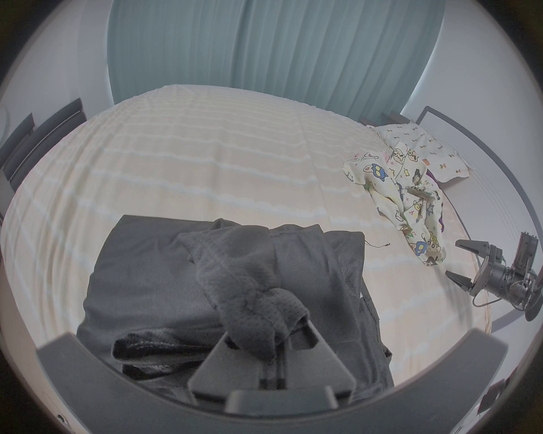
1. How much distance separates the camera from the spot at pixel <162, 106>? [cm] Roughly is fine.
42 cm
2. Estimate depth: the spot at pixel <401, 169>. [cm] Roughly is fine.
29 cm
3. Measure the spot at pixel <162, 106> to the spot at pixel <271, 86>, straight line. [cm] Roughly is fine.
102 cm
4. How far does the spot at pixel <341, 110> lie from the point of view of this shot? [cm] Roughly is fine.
112 cm
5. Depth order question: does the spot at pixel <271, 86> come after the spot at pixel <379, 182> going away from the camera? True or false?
True
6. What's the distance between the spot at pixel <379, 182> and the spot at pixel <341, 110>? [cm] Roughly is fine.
134 cm
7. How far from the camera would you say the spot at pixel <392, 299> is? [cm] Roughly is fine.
16 cm
